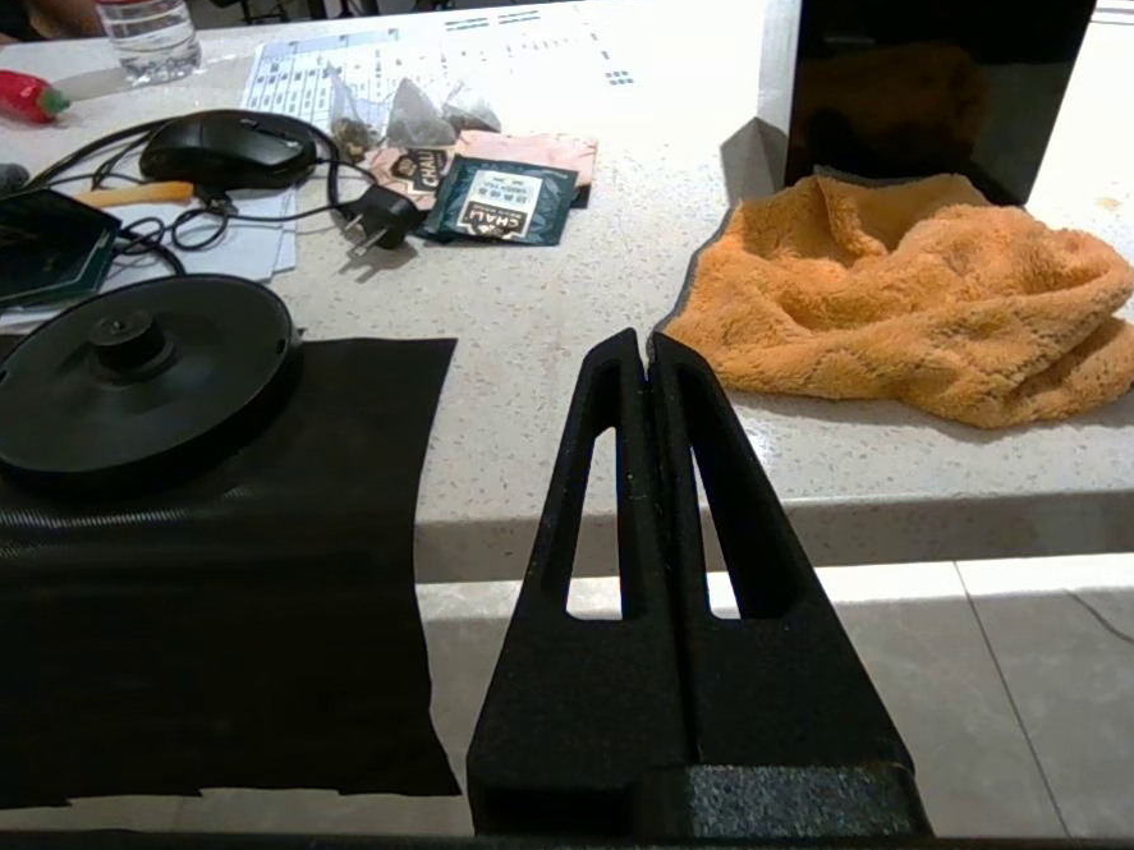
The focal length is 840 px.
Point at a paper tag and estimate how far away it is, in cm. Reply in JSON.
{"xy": [500, 201], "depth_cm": 44.5}
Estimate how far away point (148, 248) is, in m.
0.43
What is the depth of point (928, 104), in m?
0.40
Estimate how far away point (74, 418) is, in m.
0.30
